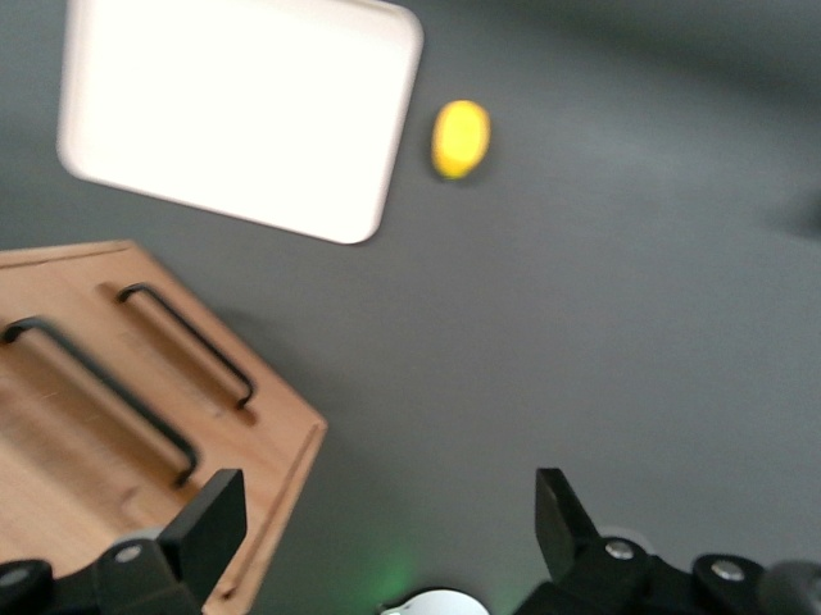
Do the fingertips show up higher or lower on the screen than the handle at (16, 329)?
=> lower
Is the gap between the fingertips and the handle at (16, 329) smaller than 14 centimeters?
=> no
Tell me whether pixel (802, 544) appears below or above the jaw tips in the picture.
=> below
